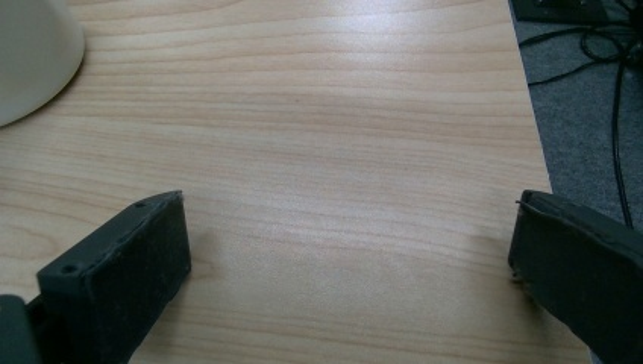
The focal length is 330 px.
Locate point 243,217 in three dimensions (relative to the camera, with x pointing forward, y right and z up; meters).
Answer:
(0.102, -0.024, -0.011)

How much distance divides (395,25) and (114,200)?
127 mm

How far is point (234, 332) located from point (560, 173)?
108.3 cm

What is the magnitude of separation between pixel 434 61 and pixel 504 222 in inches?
2.68

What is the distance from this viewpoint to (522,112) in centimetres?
11.8

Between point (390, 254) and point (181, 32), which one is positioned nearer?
point (390, 254)

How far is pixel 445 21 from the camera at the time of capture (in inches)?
5.54

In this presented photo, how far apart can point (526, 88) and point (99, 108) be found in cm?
16.1

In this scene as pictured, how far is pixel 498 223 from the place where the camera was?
0.10 meters

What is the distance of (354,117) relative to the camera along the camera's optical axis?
119mm

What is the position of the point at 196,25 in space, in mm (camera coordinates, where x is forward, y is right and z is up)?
(142, -54, 68)

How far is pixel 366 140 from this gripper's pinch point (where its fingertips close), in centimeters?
2.2

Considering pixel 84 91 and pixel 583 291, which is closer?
pixel 583 291

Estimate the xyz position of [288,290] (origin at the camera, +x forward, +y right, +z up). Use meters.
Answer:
(0.092, -0.009, -0.031)

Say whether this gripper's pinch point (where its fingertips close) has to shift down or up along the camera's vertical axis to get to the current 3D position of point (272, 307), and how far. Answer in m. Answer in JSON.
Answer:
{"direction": "down", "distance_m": 0.028}

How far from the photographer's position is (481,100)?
0.398 feet

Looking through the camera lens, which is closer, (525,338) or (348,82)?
(525,338)

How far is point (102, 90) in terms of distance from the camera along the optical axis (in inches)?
4.97

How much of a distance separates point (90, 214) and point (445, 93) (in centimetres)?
12.9

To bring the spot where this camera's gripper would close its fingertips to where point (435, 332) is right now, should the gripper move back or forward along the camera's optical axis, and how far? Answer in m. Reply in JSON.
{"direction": "back", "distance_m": 0.025}

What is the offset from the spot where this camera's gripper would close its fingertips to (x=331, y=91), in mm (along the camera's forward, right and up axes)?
(12, -5, 40)

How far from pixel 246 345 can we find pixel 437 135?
0.09 metres

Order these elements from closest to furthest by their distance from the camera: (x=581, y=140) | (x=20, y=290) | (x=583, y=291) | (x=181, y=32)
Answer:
(x=583, y=291)
(x=20, y=290)
(x=181, y=32)
(x=581, y=140)

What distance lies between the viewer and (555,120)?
3.269 feet

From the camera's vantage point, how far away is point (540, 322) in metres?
0.09

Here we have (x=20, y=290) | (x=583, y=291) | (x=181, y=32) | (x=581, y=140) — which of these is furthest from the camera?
(x=581, y=140)

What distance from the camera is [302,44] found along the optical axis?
0.14 metres
